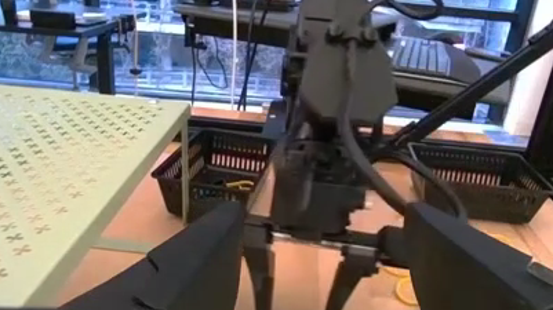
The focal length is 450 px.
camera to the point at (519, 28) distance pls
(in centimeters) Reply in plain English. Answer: Looks like 318.9 cm.
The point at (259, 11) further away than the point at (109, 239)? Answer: Yes
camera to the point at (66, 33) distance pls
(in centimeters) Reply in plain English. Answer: Estimated at 181.1 cm.
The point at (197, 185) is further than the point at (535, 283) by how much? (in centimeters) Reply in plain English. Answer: 40.8 cm farther.
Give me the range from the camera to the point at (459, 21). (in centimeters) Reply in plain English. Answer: That's 323.6 cm.
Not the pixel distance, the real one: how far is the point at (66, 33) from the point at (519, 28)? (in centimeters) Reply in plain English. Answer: 299.3 cm or so.
